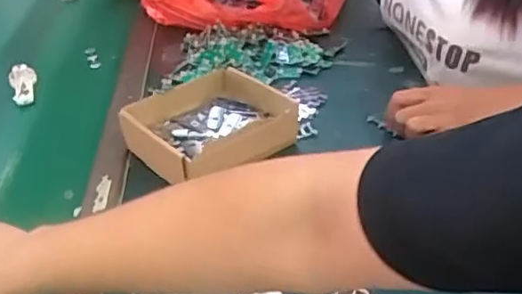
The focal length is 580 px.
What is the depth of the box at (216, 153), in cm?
69.5
